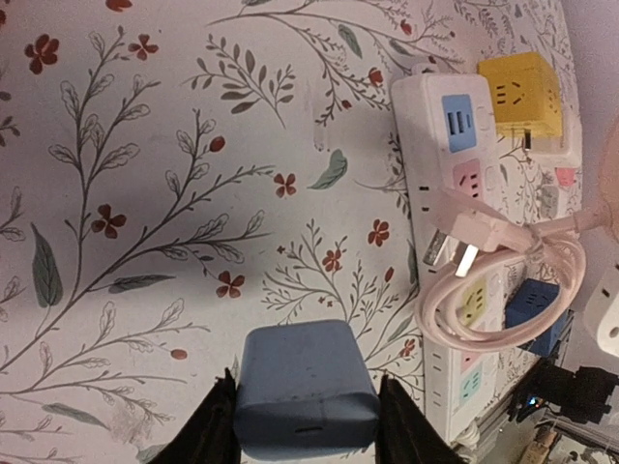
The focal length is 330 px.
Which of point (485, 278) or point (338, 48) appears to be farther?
point (485, 278)

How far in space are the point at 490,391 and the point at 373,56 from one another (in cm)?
31.1

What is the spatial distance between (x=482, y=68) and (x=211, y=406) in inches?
11.55

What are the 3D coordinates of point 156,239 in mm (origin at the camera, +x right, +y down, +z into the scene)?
(-64, 5, 130)

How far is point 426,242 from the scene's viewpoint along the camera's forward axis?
199mm

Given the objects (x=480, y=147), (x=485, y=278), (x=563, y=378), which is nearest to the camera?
(x=480, y=147)

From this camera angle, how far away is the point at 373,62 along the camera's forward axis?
177 millimetres

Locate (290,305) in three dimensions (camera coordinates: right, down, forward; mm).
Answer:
(-8, 41, 168)

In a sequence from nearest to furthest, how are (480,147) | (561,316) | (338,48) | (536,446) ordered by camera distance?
(338,48) → (480,147) → (561,316) → (536,446)

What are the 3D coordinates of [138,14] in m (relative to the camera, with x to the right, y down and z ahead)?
(-0.073, -0.093, 0.110)

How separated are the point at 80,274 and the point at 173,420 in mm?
88

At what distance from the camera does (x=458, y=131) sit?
0.18 m

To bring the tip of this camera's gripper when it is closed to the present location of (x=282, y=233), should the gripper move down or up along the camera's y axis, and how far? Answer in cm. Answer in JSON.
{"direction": "up", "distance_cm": 4.9}

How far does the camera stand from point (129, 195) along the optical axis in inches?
4.81

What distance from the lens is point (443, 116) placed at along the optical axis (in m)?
0.17

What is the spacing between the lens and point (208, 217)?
0.462 feet

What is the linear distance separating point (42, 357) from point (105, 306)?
0.137ft

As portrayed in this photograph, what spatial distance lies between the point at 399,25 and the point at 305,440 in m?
0.23

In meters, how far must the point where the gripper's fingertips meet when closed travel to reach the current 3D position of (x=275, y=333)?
0.03

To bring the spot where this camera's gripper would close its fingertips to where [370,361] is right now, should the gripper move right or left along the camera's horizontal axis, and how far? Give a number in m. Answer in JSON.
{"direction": "right", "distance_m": 0.042}

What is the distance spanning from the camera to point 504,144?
0.879 feet

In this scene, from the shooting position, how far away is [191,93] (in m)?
0.13

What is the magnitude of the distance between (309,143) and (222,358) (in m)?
0.12

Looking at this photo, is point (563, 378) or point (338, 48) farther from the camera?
point (563, 378)

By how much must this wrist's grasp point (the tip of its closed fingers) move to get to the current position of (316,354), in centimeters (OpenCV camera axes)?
(0.3, -1.1, 0.8)

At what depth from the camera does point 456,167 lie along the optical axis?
7.07 inches

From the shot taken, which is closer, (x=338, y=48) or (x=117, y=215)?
(x=117, y=215)
